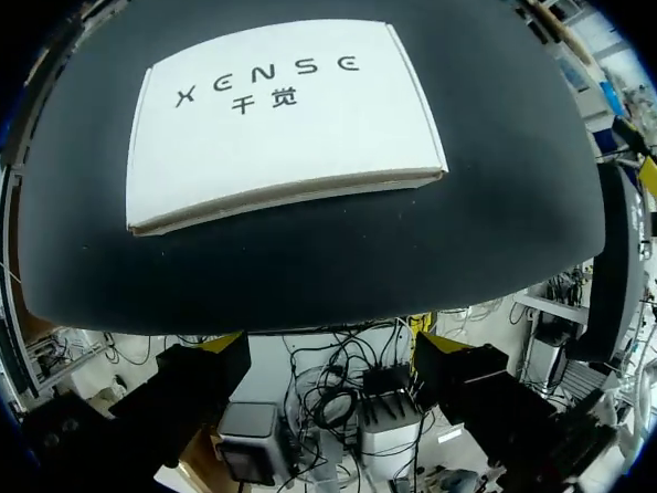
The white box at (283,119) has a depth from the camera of 10.5cm.
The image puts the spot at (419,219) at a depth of 16.0cm.
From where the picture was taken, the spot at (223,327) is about 14.9cm away.
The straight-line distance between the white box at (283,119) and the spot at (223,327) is 14.1cm.
